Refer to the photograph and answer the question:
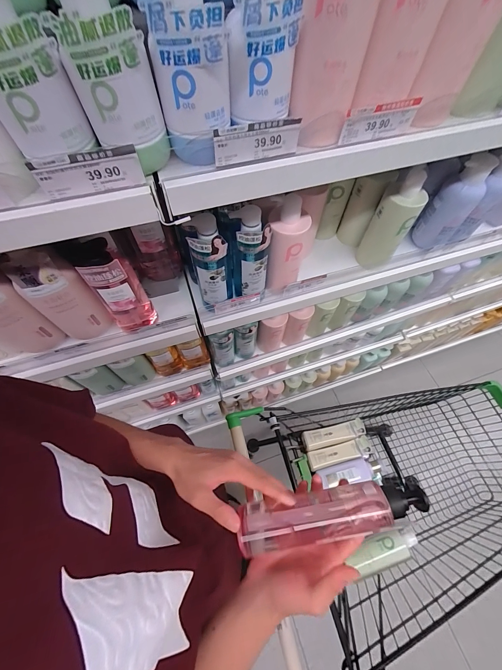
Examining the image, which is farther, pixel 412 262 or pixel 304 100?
pixel 412 262

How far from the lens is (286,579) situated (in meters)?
0.323

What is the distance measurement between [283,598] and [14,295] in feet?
1.804

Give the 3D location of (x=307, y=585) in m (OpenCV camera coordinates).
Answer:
(0.062, 0.273, 0.310)

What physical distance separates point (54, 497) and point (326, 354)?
107.8 cm

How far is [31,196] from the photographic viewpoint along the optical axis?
0.276 metres

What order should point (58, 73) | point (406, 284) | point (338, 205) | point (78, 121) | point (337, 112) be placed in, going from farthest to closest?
1. point (406, 284)
2. point (338, 205)
3. point (337, 112)
4. point (78, 121)
5. point (58, 73)

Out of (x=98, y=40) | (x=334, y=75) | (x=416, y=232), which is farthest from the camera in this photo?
(x=416, y=232)

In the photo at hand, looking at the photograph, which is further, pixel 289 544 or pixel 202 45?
pixel 289 544

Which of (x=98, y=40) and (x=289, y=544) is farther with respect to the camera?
(x=289, y=544)

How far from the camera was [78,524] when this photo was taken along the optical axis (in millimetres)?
245

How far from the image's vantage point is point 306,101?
28.7cm

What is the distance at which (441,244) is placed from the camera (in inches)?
26.02

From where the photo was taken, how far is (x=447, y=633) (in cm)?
121.3

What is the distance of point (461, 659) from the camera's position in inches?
45.86

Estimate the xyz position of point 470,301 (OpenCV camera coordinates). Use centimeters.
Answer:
(102.1, -16.3, 127.4)

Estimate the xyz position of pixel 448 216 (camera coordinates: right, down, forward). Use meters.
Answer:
(0.447, -0.271, 0.612)

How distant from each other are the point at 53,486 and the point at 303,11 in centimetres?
48.2

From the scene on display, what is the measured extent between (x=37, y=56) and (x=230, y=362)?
0.692 m

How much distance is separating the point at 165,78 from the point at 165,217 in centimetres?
12.5

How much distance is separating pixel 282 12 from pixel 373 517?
0.504 meters

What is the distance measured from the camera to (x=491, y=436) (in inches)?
35.60

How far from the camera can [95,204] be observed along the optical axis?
0.922ft
